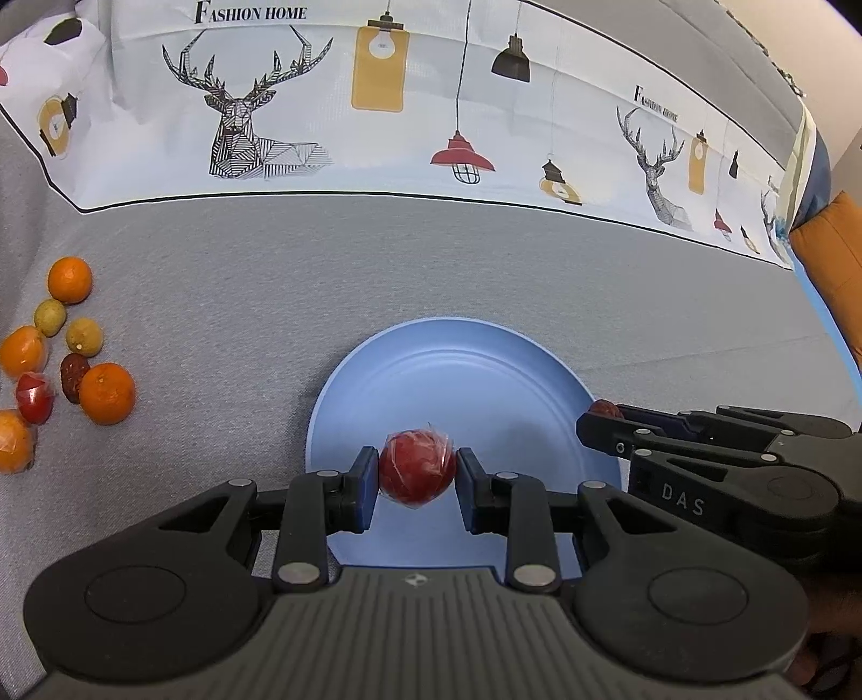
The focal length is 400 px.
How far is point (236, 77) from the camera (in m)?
0.325
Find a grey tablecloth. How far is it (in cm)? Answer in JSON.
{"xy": [269, 280], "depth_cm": 28.0}
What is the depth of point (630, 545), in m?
0.063
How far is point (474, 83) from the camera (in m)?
0.405
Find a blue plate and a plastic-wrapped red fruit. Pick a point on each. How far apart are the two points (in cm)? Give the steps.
Blue plate: pixel (463, 371), depth ≈ 27.4 cm
Plastic-wrapped red fruit: pixel (416, 466), depth ≈ 14.0 cm
Gap in the image plane ≈ 4.3 cm
Depth gap = 27.4 − 14.0 = 13.4 cm
Total distance = √(gap in the image plane² + depth gap²) = √(4.3² + 13.4²) = 14.1 cm
